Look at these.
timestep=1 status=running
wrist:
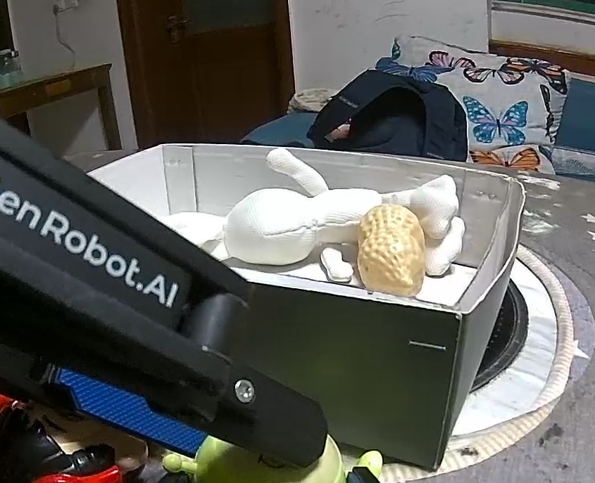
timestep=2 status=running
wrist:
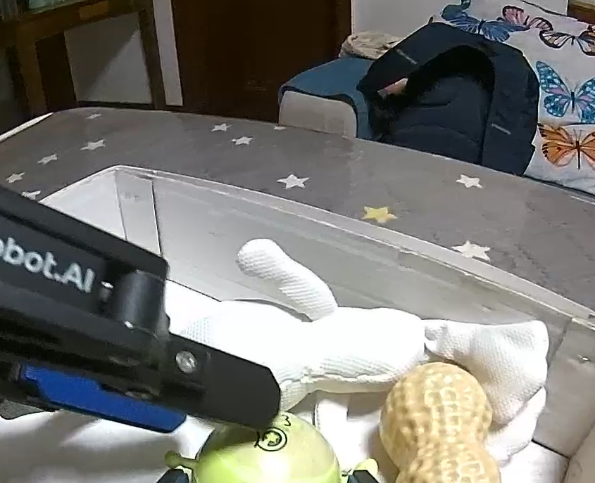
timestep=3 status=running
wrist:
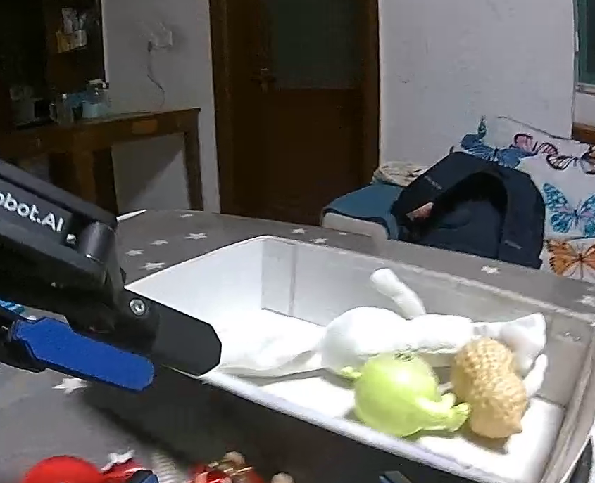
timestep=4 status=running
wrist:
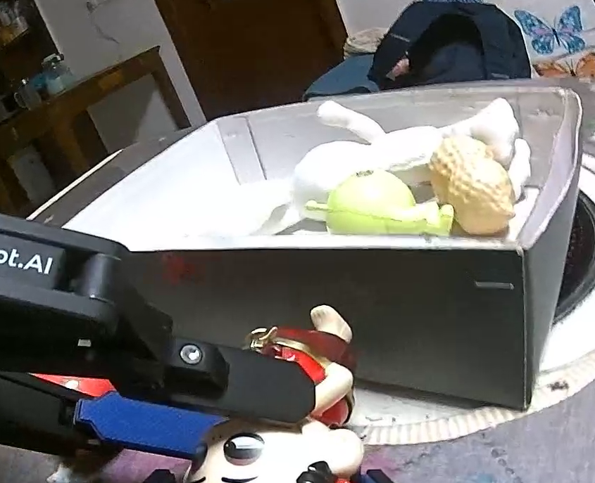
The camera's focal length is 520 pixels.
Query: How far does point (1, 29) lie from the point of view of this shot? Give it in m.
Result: About 2.89 meters
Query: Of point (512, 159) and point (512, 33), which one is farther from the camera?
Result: Point (512, 33)
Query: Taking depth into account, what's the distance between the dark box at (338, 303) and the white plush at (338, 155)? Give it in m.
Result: About 0.15 meters
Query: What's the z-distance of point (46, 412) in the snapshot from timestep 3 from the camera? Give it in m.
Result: About 0.31 meters
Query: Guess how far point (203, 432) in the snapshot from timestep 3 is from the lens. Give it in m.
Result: About 0.25 meters
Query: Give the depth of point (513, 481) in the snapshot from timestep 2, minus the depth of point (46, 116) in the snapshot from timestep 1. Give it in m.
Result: -2.50 meters
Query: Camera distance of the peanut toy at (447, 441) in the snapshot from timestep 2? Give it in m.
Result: About 0.15 meters
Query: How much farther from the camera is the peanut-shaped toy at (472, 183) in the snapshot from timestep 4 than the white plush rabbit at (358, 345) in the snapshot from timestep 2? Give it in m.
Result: 0.07 meters
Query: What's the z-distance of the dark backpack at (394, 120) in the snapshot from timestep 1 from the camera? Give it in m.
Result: About 1.34 meters
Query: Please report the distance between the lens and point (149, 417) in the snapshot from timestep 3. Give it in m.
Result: About 0.28 meters
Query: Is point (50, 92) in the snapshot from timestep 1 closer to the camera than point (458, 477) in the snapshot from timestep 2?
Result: No
